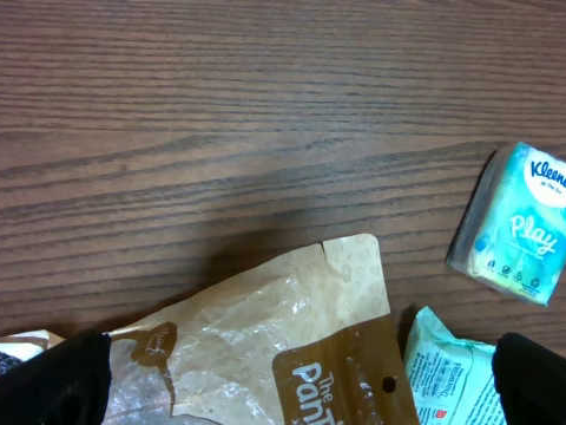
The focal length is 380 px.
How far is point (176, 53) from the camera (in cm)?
21.1
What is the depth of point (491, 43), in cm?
22.3
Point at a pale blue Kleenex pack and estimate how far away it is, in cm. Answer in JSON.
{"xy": [524, 224], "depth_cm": 19.5}
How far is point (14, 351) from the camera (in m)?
0.186
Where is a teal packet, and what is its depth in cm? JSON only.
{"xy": [451, 372], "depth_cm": 19.1}
